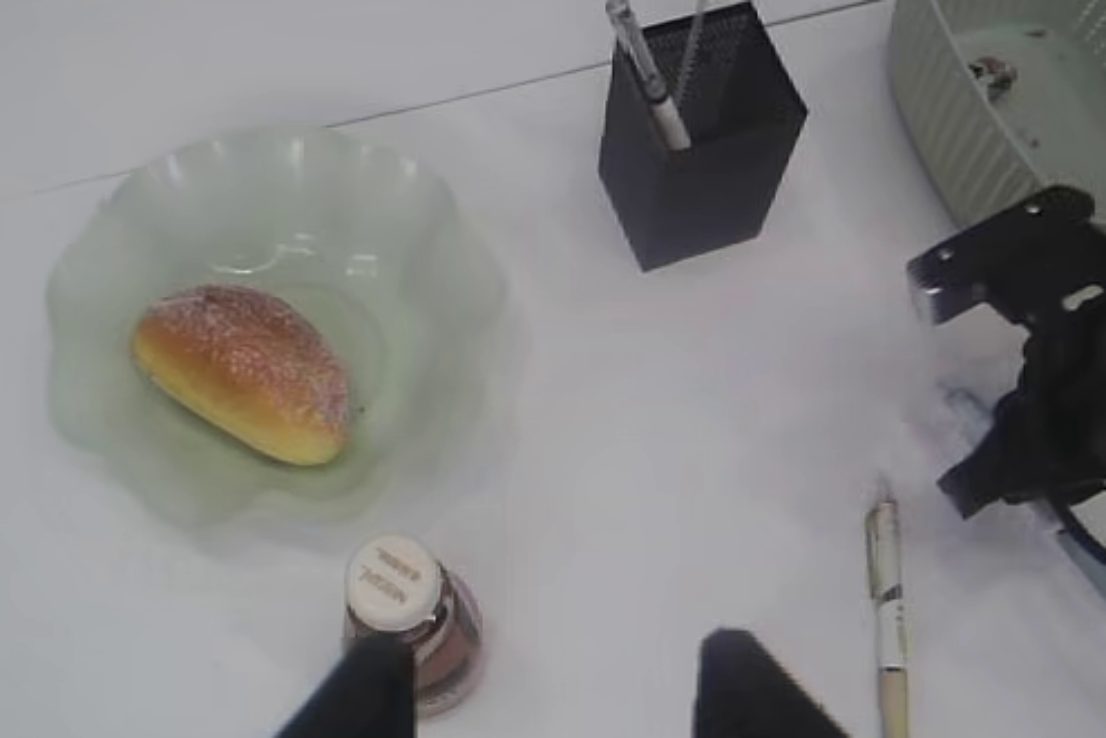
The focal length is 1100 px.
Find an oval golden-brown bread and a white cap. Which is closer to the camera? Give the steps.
Oval golden-brown bread: pixel (229, 352), depth ≈ 50.9 cm
White cap: pixel (392, 575), depth ≈ 36.8 cm
Compare the depths: 36.8 < 50.9
Closer: white cap
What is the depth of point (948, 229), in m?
0.621
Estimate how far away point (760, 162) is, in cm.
54.0
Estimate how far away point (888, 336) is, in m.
0.594
